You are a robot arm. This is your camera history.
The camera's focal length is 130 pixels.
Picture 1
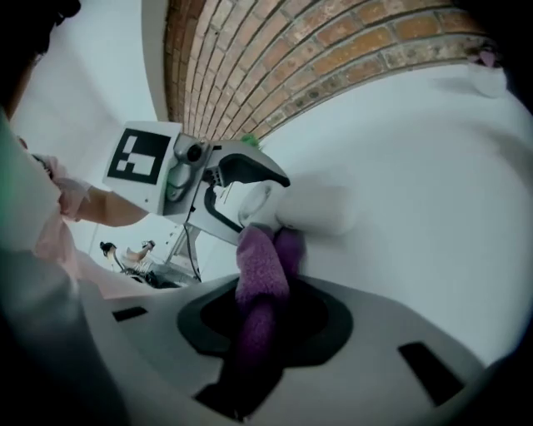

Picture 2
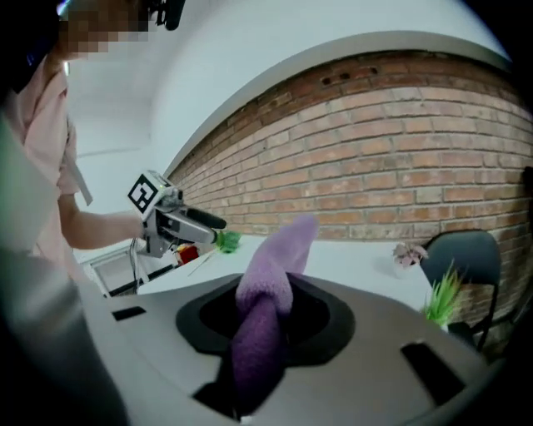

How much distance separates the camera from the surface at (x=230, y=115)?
roughly 625 mm

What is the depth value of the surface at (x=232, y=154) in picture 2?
roughly 688 mm

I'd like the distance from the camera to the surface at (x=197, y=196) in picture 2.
roughly 1044 mm

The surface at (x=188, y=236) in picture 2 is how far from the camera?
roughly 184 mm

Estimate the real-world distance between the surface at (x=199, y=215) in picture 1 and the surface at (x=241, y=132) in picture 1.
roughly 696 mm

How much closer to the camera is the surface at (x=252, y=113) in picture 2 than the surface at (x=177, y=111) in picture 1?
134 mm

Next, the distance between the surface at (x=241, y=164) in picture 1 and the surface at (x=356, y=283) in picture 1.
roughly 171 mm

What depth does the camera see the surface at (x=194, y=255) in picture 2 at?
roughly 1343 mm

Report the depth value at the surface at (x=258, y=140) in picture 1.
roughly 481 mm

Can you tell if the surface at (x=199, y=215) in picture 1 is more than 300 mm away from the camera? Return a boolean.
false

